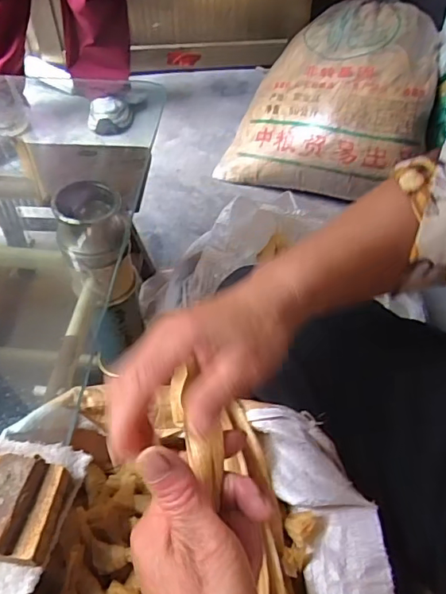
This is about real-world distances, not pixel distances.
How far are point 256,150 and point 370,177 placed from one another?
0.277 metres

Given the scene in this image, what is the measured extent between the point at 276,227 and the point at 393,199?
536mm

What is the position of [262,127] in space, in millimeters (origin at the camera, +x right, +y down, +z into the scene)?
(95, -408, 1228)

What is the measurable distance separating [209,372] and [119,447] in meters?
0.062

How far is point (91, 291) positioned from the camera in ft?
1.852

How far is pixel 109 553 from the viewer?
0.375 metres

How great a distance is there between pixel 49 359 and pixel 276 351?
607mm

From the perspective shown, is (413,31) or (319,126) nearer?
(319,126)

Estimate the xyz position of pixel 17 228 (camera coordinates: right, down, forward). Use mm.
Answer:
(-349, -117, 875)

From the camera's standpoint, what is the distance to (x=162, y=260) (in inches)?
45.07

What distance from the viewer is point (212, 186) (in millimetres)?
1313

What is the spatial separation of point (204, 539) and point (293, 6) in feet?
5.413

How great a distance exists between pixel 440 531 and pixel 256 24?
1567 mm

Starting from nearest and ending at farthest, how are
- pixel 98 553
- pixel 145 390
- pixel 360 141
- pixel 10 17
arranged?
pixel 145 390 < pixel 98 553 < pixel 360 141 < pixel 10 17

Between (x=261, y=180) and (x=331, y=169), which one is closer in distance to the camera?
(x=331, y=169)

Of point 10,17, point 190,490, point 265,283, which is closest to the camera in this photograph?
point 190,490

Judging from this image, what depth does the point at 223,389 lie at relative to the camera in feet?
0.920

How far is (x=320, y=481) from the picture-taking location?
0.423 m

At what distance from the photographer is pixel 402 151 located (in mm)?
1124

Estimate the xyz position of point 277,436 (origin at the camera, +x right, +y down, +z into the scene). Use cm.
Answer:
(4.8, 12.2, 45.3)

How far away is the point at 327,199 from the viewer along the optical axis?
4.107ft

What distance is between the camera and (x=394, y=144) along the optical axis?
1.113 metres

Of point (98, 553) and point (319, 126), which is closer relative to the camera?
point (98, 553)
